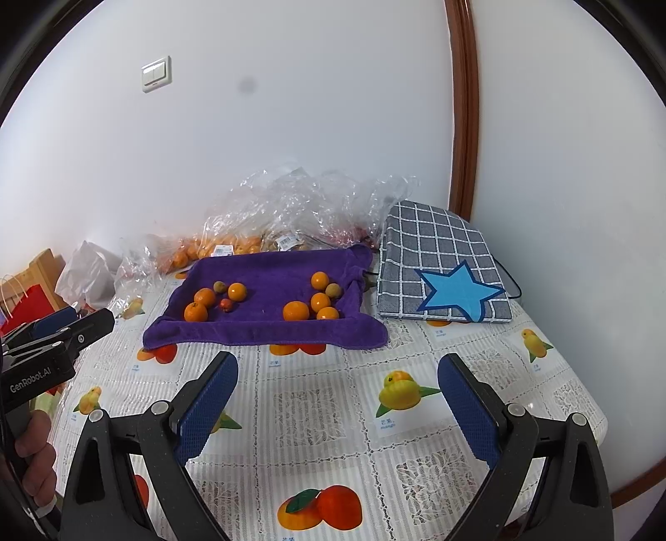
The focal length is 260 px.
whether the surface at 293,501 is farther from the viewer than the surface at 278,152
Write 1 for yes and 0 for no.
0
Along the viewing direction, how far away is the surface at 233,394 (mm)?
289 mm
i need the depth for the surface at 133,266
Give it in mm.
454 mm
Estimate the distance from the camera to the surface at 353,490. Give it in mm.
193 mm
